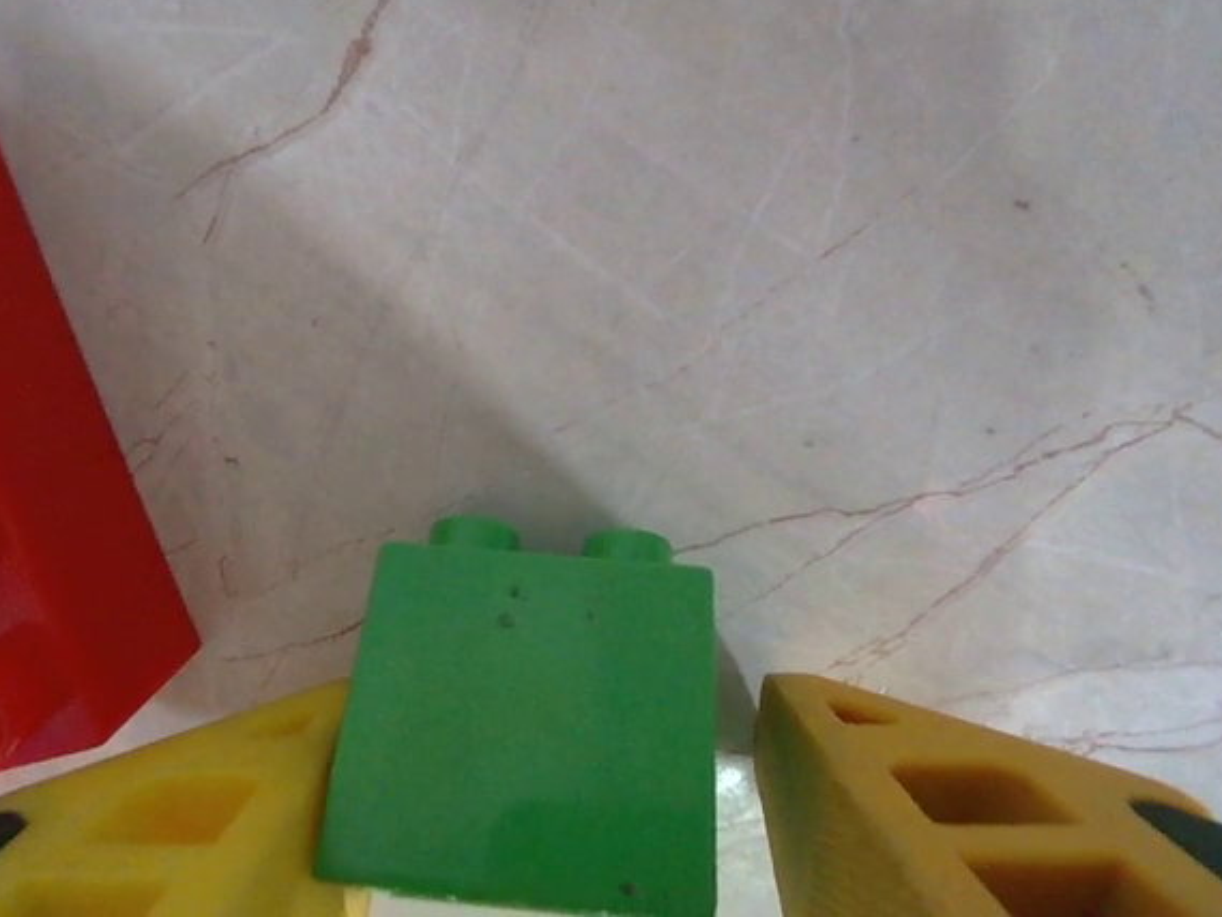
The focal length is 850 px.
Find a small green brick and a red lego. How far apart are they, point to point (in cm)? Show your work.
Small green brick: pixel (527, 757), depth ≈ 7.2 cm
Red lego: pixel (35, 621), depth ≈ 7.6 cm
Offset in the image plane ≈ 4.6 cm
Depth offset = 7.6 - 7.2 = 0.4 cm
Distance = sqrt(offset in the image plane^2 + depth offset^2) = sqrt(4.6^2 + 0.4^2) = 4.6 cm
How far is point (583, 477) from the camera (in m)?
0.090
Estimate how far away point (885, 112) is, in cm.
8.0
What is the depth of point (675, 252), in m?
0.084
